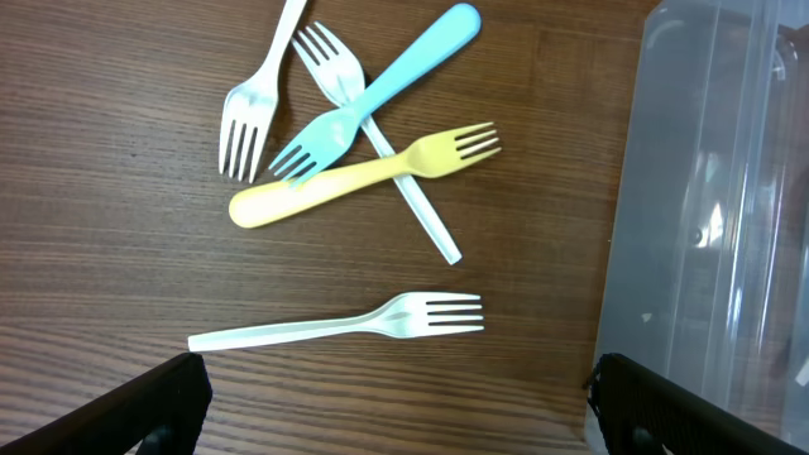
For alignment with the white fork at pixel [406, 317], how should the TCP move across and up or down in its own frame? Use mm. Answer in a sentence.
Aligning the claw with the white fork at pixel [406, 317] in the gripper frame takes 1 millimetre right and 81 millimetres down.
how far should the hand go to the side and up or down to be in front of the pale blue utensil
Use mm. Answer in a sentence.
Lining up the fingers on the pale blue utensil means moving them 46 millimetres left and 13 millimetres up.
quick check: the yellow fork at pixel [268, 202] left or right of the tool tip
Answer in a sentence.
To line up with the yellow fork at pixel [268, 202], the gripper must shift left.
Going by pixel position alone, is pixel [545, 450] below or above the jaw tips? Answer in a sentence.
In the picture, pixel [545, 450] is below the jaw tips.
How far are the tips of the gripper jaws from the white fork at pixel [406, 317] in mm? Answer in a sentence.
The Euclidean distance from the gripper fingertips to the white fork at pixel [406, 317] is 147 millimetres.
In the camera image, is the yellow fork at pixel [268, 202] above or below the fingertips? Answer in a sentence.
In the camera image, the yellow fork at pixel [268, 202] is above the fingertips.
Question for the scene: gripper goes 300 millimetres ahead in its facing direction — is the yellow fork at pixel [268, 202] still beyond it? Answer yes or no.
No
